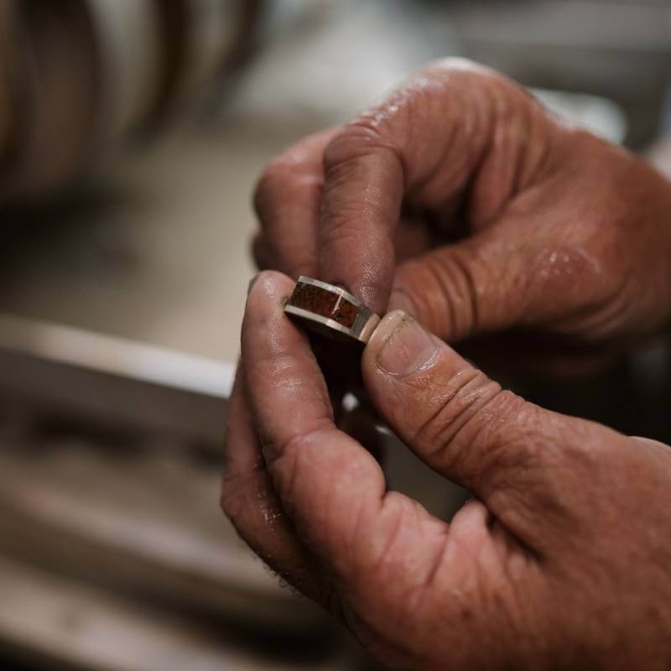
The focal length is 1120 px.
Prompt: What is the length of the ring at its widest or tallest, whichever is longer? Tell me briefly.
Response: I'd say 2.1 cm.

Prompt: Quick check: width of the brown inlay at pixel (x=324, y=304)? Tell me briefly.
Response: Somewhere near 0.6 cm.

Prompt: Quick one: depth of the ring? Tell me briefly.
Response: Close to 26.3 cm.

